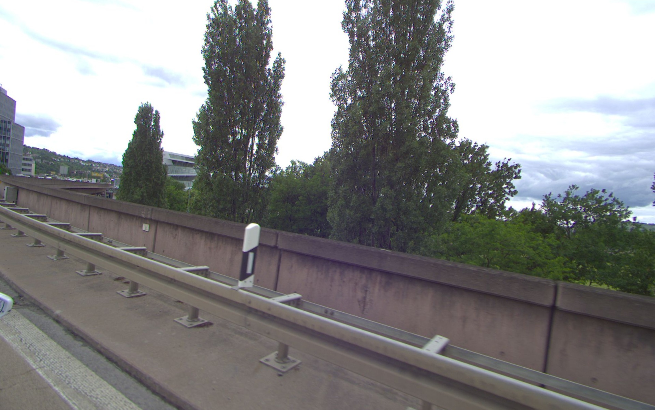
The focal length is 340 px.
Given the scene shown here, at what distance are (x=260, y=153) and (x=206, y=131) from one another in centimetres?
348

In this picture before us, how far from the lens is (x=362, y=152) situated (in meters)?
13.4

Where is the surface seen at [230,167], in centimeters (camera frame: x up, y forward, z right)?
(273, 2051, -602)

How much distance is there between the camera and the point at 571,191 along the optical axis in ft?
77.0

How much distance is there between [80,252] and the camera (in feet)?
15.4

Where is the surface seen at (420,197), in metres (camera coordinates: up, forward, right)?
(0.68, 14.48, 3.95)

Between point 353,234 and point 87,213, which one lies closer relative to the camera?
point 87,213

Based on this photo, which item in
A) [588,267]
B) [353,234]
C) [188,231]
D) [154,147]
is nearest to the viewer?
[188,231]

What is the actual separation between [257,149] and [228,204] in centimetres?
519

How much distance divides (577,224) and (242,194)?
22.1 m

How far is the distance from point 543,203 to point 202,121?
23139 mm

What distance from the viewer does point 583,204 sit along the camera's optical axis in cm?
2210

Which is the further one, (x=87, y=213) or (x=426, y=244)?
(x=426, y=244)

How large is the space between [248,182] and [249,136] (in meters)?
3.16

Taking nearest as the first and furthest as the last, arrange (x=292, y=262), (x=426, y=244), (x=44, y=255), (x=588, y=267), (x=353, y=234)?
(x=292, y=262) → (x=44, y=255) → (x=426, y=244) → (x=353, y=234) → (x=588, y=267)

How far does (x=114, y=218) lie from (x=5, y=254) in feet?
5.83

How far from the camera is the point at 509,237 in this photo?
16.3 meters

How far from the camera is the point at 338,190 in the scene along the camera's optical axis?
14939mm

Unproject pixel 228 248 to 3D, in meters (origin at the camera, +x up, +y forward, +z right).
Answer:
(-0.49, 5.02, -1.50)

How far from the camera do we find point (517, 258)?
1962 centimetres

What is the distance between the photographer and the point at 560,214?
21.7 metres

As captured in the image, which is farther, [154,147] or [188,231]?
[154,147]

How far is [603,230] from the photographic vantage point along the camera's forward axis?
20566 mm
